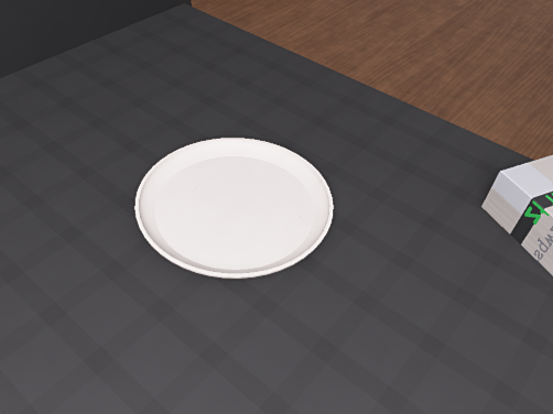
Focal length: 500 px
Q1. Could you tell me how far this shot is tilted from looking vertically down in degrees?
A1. About 45 degrees.

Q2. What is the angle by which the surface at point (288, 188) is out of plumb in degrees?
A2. About 90 degrees.

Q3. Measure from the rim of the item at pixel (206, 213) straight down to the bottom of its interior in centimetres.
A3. About 0.9 centimeters.

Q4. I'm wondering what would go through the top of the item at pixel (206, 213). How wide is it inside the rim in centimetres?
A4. About 13.9 centimeters.

